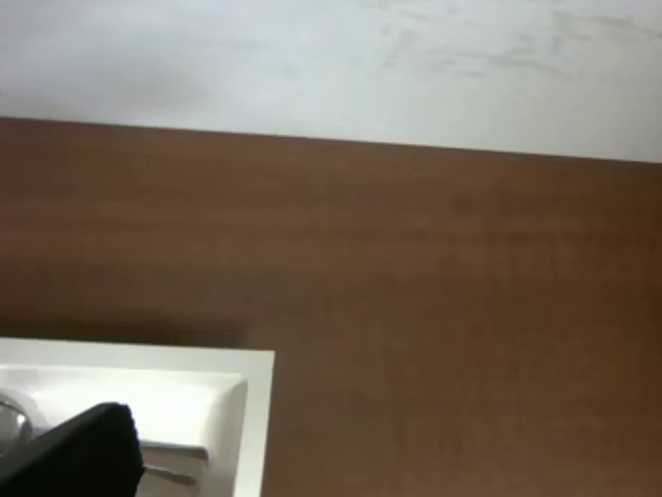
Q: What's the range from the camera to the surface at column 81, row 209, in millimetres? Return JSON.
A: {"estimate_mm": 591}
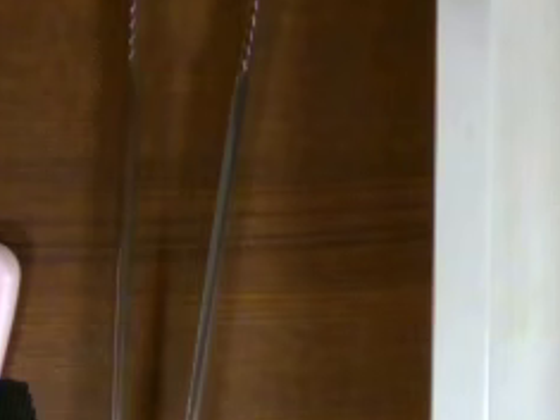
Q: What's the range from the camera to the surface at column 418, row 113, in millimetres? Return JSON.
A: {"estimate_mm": 266}
